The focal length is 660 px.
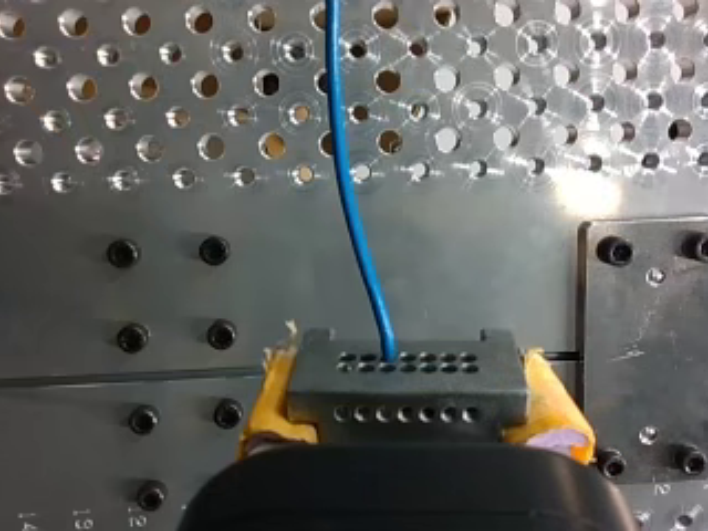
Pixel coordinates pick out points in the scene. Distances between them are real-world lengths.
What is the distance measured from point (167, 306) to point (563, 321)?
14.2cm

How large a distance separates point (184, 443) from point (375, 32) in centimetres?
16.0

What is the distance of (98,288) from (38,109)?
0.062m

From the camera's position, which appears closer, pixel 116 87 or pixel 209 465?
pixel 116 87

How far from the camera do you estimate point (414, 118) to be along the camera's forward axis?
22.7 cm

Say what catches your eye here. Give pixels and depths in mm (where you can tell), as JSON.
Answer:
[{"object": "blue cable", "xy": [348, 195]}, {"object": "connector", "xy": [401, 383], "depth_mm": 112}]

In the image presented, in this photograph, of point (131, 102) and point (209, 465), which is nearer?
point (131, 102)

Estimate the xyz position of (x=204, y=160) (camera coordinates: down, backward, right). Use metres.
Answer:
(-0.035, -0.230, -0.050)

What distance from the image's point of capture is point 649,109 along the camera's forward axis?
0.226m

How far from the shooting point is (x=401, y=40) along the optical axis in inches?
8.76

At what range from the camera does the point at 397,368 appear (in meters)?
0.115

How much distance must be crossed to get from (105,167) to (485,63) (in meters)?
0.132

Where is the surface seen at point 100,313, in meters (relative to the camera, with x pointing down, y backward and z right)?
(0.017, -0.240, -0.088)

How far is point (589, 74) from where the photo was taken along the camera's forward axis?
224mm

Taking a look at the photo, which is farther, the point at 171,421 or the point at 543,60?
the point at 171,421

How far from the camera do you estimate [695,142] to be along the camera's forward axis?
228mm

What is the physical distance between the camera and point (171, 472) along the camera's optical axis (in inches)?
9.86

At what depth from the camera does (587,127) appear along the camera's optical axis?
227mm
